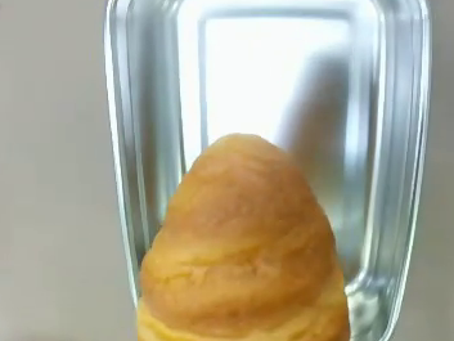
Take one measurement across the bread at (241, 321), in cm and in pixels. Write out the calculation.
True span ≈ 4.9 cm
Edges: (138, 321), (347, 321)
Span in pixels = 347 - 138 = 209 px
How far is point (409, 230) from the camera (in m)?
0.182
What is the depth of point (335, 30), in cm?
20.0
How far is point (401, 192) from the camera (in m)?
0.190
